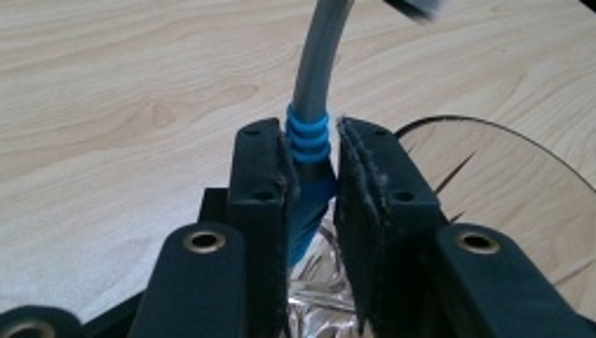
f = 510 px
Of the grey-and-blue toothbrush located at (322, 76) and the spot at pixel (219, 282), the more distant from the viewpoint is the grey-and-blue toothbrush located at (322, 76).
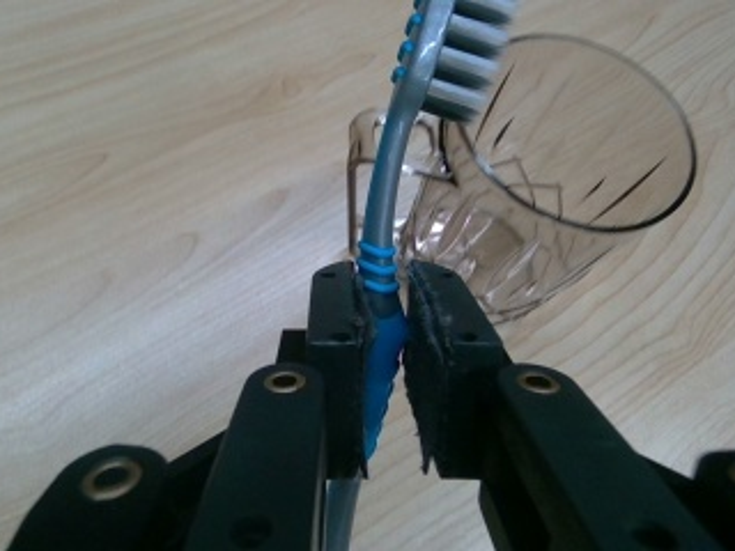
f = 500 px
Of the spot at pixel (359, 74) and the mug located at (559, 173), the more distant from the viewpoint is the spot at pixel (359, 74).
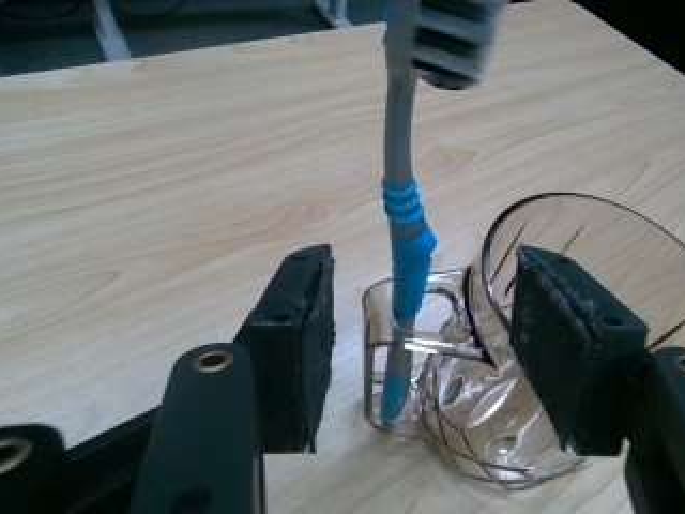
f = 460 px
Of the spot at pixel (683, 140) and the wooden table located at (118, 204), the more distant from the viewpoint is the spot at pixel (683, 140).
